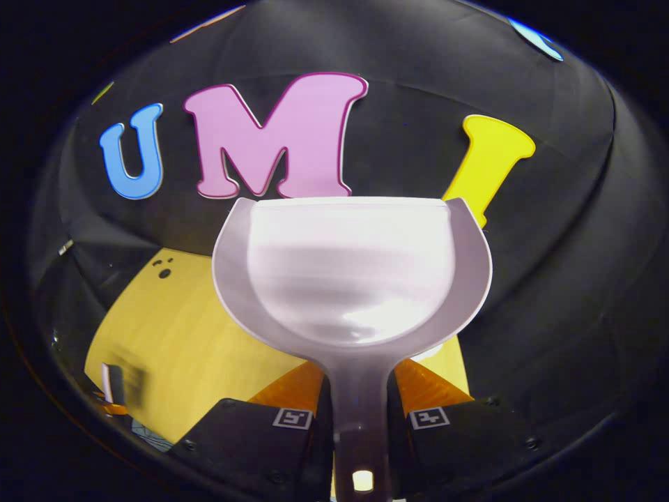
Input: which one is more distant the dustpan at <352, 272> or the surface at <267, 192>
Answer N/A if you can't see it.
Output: The surface at <267, 192>
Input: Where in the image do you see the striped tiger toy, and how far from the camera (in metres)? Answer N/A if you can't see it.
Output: N/A
